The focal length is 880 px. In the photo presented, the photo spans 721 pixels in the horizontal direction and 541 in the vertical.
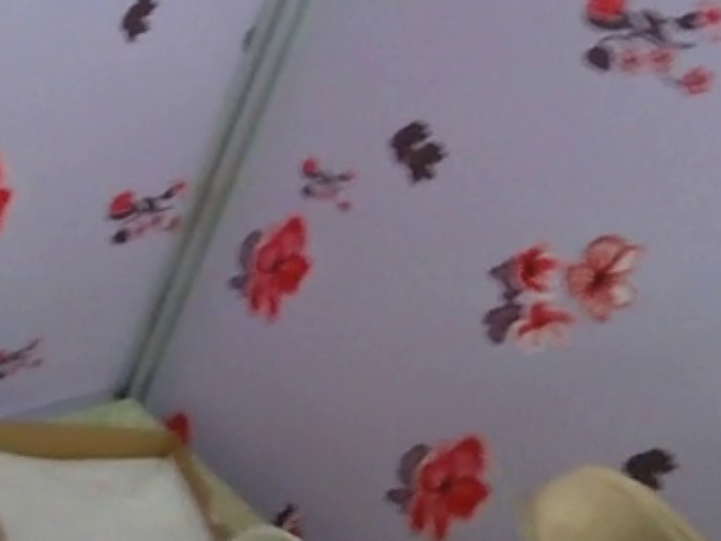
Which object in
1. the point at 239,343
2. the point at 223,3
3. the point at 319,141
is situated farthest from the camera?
the point at 239,343

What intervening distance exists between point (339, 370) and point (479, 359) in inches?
5.79

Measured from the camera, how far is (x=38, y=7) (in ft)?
2.13

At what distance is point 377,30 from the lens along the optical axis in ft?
2.74

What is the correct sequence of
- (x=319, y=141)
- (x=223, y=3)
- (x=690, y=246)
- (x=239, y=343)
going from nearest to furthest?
(x=690, y=246) → (x=223, y=3) → (x=319, y=141) → (x=239, y=343)

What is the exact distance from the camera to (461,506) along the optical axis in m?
0.82

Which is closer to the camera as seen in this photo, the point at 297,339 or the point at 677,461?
the point at 677,461

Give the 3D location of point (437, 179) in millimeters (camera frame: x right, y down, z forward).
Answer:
(67, -82, 817)

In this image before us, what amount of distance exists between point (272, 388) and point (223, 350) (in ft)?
0.24

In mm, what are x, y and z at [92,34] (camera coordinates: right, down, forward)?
(-220, -195, 705)

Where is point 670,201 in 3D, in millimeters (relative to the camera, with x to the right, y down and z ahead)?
(238, -53, 725)

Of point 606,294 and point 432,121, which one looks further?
point 432,121

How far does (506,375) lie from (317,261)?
21.7 cm

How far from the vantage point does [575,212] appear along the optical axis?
0.76 metres

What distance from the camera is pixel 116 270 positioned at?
88.5 centimetres

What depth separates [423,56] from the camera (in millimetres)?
817

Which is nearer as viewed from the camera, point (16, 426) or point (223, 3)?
point (16, 426)

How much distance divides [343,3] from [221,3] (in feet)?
0.39

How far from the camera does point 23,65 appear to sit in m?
0.66

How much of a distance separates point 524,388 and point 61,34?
1.611ft

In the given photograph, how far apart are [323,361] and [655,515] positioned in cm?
59.0

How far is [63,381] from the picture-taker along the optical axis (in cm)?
90.6

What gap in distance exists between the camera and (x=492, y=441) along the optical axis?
2.645ft
